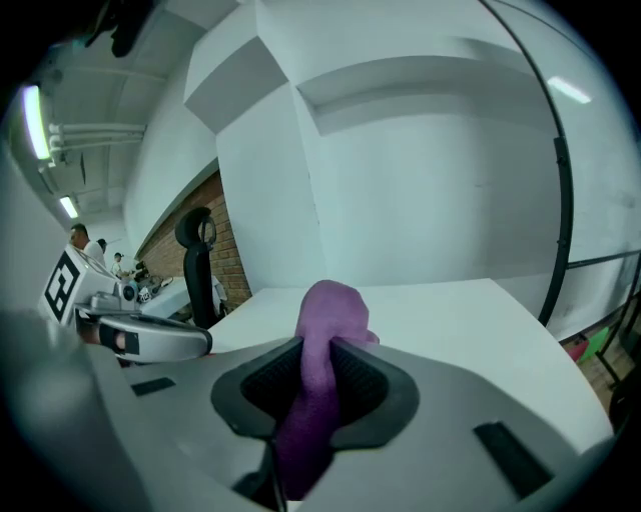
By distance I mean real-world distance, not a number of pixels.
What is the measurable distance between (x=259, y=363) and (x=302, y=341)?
1.49 inches

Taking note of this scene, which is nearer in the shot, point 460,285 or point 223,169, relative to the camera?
point 460,285

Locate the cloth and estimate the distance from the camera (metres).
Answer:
(318, 390), 0.087 metres

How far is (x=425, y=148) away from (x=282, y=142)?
486 millimetres

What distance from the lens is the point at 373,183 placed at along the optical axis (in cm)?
50.4

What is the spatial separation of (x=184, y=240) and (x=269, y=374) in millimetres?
589

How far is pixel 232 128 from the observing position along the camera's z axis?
1.428 ft

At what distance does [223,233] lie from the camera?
2.887ft

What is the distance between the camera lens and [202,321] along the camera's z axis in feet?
1.44

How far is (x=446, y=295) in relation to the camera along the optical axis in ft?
1.02

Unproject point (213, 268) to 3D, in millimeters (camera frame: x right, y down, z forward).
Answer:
(-839, 74, 1047)

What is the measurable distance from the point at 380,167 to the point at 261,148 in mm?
420

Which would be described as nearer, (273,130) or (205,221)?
(273,130)

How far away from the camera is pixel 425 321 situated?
0.26 metres

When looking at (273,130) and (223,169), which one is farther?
(223,169)

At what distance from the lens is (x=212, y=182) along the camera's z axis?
777mm

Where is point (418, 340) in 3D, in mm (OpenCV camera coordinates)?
(175, 146, 223)

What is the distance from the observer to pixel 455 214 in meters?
0.43
